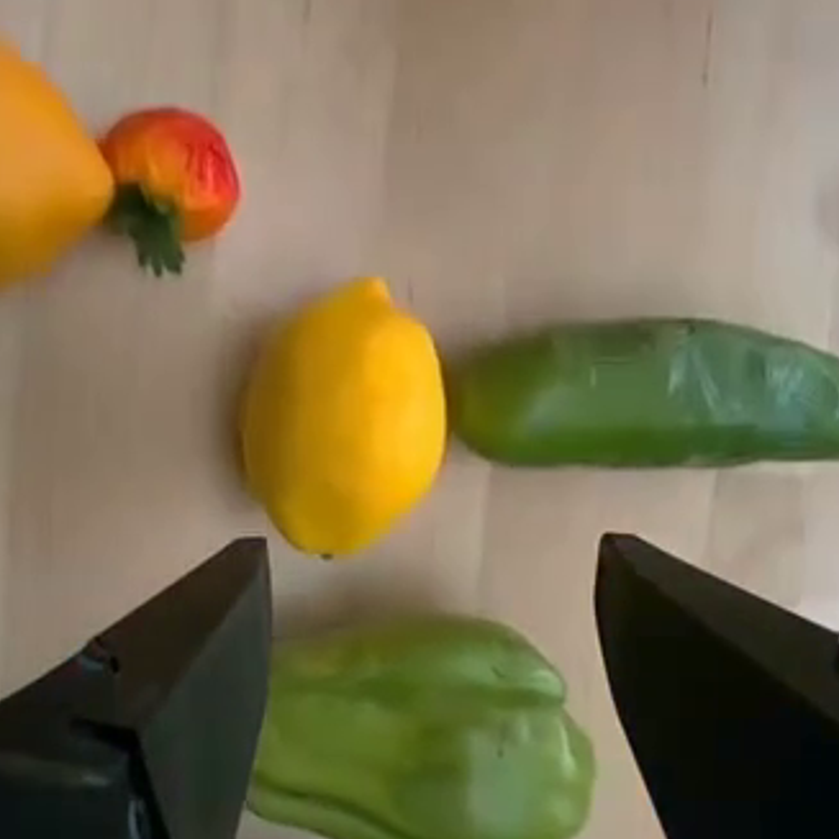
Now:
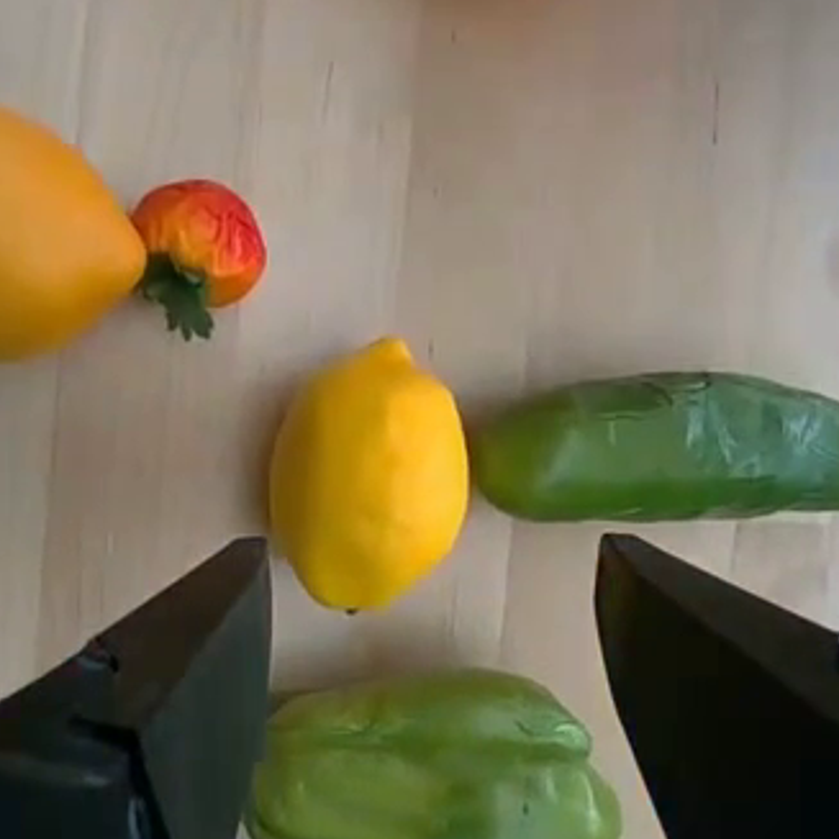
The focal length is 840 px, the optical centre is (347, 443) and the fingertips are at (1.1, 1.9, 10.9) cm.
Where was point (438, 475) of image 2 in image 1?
[417, 421]
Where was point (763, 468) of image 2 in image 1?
[744, 416]
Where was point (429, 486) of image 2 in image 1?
[407, 432]
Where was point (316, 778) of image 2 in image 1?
[290, 723]
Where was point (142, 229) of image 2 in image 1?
[110, 158]
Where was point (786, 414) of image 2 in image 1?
[770, 362]
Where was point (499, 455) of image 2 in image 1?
[477, 399]
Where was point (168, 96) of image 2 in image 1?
[138, 17]
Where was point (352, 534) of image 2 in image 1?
[329, 480]
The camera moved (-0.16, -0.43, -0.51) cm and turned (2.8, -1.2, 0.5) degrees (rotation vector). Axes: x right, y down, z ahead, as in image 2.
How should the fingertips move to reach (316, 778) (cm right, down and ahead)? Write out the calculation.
In image 1: (290, 723)
Lens distortion: small
Without the rotation = (290, 723) rotated by (-2.8, 1.2, -0.5) degrees = (309, 769)
Shift in y = 769 - 778 = -9 px, too small to triangulate
Depth by eye ≈ 21.2 cm
Right of the camera = (x - centre x) · depth / focal length = (316 - 347) · 21.2 / 840 = -0.8 cm
Down from the camera = (y - centre y) · depth / focal length = (778 - 443) · 21.2 / 840 = 8.5 cm
Offset = (right, down, depth) - fingertips = (-0.8, 8.5, 21.2) - (1.1, 1.9, 10.9) = (-1.9, 6.6, 10.3) cm
Between the fingers? no
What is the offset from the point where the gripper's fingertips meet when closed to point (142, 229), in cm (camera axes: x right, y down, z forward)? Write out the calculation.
In image 1: (110, 158)
Lens distortion: small
Without the rotation = (110, 158) rotated by (-2.8, 1.2, -0.5) degrees = (130, 206)
Shift in y = 206 - 229 = -23 px
Pixels from centre = 206 - 443 = -237 px
Depth = (focal length · move down - pixels from centre · move ahead) / shift = (840 · (-0.43) - (-237) · (-0.51)) / (-23) = (-361.2 - 120.87) / (-23) = -482.07 / (-23) = 21.0 cm
Right of the camera = (x - centre x) · depth / focal length = (142 - 347) · 21.0 / 840 = -5.1 cm
Down from the camera = (y - centre y) · depth / focal length = (229 - 443) · 21.0 / 840 = -5.3 cm
Offset = (right, down, depth) - fingertips = (-5.1, -5.3, 21.0) - (1.1, 1.9, 10.9) = (-6.2, -7.2, 10.1) cm
Between the fingers? no
